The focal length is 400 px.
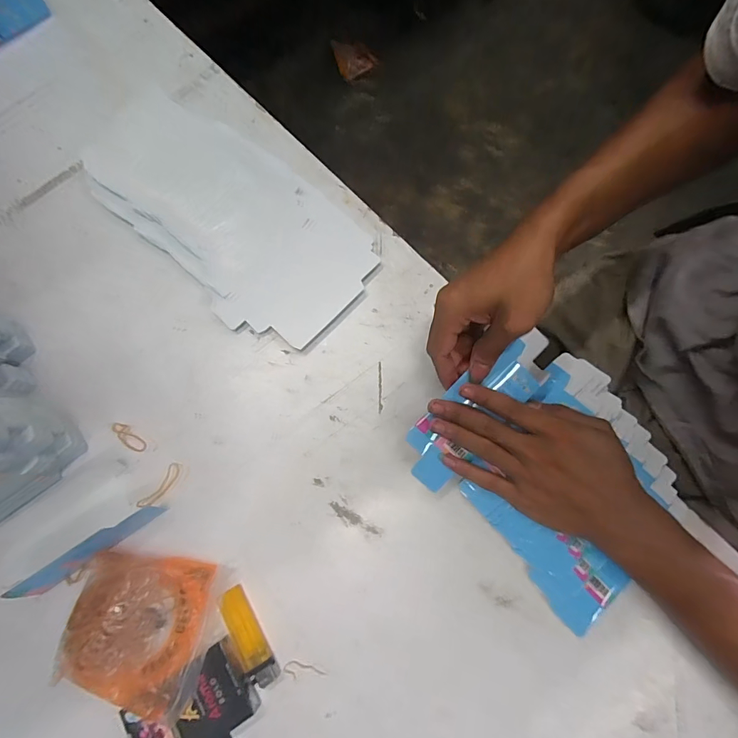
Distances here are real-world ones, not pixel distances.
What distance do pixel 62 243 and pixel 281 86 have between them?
104.7 centimetres

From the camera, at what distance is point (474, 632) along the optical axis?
1.141ft

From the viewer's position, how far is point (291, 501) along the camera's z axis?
0.379 meters

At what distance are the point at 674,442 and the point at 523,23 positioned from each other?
5.029 ft

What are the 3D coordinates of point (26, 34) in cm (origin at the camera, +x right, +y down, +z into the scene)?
(-47.1, -46.0, 55.1)

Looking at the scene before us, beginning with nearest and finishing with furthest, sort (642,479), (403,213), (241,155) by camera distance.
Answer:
(642,479), (241,155), (403,213)

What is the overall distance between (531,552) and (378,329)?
0.250m

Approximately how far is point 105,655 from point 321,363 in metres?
0.305

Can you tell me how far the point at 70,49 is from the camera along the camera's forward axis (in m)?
0.554

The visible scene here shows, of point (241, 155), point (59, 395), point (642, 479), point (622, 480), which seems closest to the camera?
point (622, 480)

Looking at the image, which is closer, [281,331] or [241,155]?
[281,331]

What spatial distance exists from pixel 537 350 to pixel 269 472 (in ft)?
0.890

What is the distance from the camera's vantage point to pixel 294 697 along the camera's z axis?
33.7cm

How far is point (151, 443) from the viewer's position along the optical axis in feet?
1.318

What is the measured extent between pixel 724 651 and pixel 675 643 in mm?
55

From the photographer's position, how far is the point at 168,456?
39.7cm

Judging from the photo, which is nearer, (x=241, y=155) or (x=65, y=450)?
(x=65, y=450)

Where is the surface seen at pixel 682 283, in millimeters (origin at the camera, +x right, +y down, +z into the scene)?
(293, -80, 375)

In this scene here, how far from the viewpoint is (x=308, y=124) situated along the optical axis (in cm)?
127.3

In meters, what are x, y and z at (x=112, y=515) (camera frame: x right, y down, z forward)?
(-0.243, 0.139, 0.380)

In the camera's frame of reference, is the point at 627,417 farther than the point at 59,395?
No

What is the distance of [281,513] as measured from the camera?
14.85 inches

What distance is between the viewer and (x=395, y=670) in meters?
0.344
